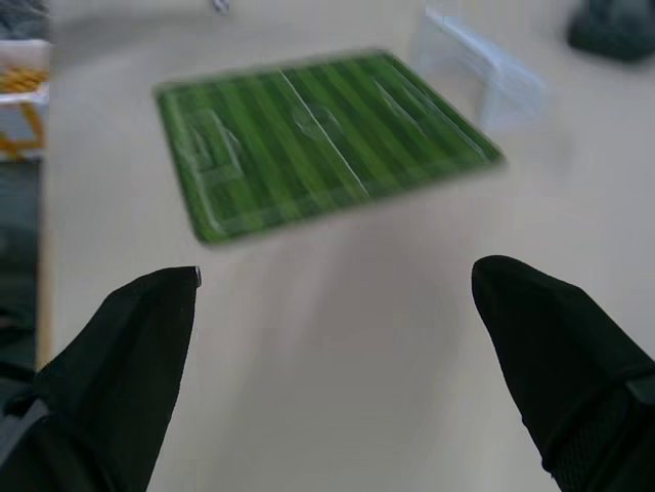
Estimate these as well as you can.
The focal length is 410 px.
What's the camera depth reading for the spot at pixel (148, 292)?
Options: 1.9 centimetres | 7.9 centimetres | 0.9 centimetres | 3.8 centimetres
7.9 centimetres
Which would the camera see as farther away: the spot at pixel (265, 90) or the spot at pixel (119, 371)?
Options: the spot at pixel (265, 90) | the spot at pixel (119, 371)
the spot at pixel (265, 90)
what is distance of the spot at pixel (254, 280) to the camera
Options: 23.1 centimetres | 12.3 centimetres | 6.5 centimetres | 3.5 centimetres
23.1 centimetres
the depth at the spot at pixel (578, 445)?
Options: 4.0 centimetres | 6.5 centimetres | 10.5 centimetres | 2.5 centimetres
6.5 centimetres
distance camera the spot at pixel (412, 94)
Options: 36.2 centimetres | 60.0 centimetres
36.2 centimetres
